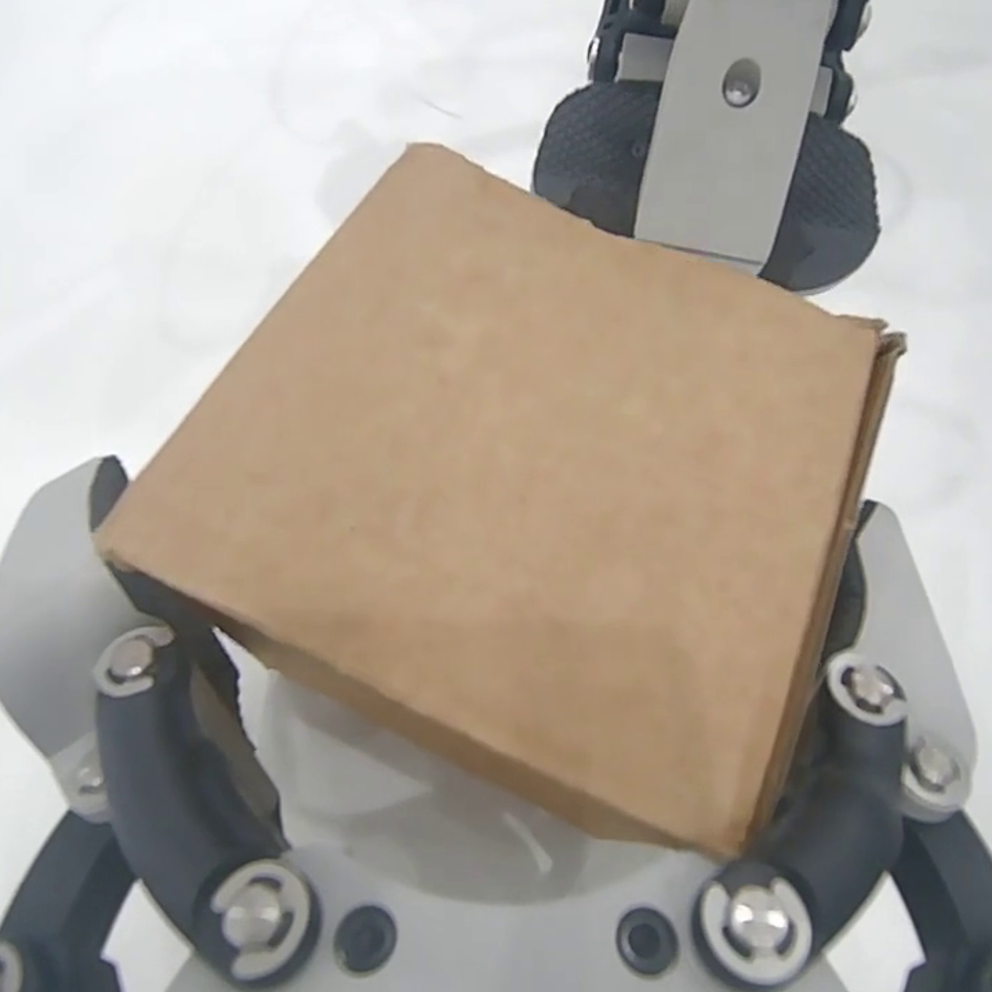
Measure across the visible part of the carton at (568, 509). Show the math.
Physical span ≈ 8.7 cm
Edges: (223, 371), (830, 614)
Span in the image = sqrt((830 - 223)^2 + (614 - 371)^2) = 654 px
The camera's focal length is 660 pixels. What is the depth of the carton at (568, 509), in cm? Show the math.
Depth = focal length * physical span / span in the image = 660 * 8.7 / 654 = 8.8 cm
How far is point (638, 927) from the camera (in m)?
0.06
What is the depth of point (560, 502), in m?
0.08
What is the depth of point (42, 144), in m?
0.23
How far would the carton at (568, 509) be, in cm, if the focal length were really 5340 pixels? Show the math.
Depth = focal length * physical span / span in the image = 5340 * 8.7 / 654 = 71.0 cm
